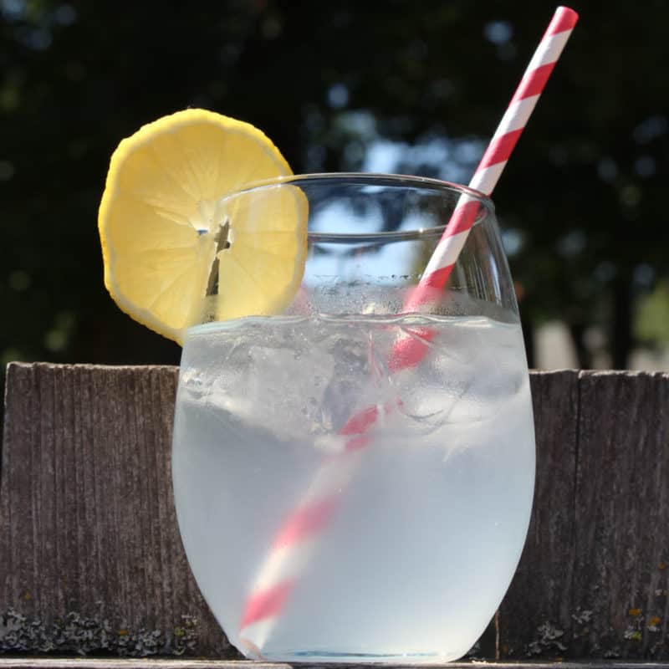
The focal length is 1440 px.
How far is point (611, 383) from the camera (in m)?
0.400
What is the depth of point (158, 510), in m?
0.400
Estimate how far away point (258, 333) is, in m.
0.348
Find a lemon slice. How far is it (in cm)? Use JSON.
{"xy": [198, 224], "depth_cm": 37.9}
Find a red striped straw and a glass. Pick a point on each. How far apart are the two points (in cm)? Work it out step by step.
Red striped straw: pixel (400, 358), depth ≈ 34.2 cm
Glass: pixel (360, 438), depth ≈ 33.6 cm
Difference in the image plane ≈ 2.1 cm
Depth difference = 34.2 − 33.6 = 0.6 cm
Total distance = √(difference in the image plane² + depth difference²) = √(2.1² + 0.6²) = 2.2 cm
